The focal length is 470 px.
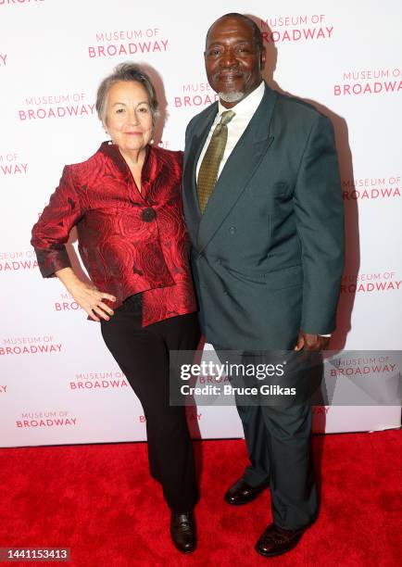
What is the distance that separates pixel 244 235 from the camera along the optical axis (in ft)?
5.55

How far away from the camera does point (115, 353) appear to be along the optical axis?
1.95 metres

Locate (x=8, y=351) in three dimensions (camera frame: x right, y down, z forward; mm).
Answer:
(-1073, 380, 2652)

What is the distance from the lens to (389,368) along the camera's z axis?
8.75 ft

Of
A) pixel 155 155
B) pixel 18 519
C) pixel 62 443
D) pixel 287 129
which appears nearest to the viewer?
pixel 287 129

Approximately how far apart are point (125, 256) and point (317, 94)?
1.14 metres

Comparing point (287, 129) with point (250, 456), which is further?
point (250, 456)

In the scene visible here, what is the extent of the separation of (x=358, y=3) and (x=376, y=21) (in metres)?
0.11

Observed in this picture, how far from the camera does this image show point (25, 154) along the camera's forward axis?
7.36 feet

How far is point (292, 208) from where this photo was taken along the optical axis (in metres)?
1.68

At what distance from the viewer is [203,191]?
1.75 m

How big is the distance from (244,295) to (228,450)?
51.5 inches

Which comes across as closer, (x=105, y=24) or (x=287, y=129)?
(x=287, y=129)

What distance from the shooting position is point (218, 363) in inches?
106

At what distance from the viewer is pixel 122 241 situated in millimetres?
1792

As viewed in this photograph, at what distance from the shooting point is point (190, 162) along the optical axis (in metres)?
1.86

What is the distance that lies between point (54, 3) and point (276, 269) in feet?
4.91

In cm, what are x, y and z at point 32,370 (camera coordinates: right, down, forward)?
(-95, 49, 270)

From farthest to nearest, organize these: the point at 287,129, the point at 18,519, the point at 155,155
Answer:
the point at 18,519 > the point at 155,155 > the point at 287,129

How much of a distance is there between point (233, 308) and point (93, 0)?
145cm

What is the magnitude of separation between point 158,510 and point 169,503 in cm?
25

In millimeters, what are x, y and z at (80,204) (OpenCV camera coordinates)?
(-461, -302, 1812)

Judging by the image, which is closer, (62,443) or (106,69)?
(106,69)
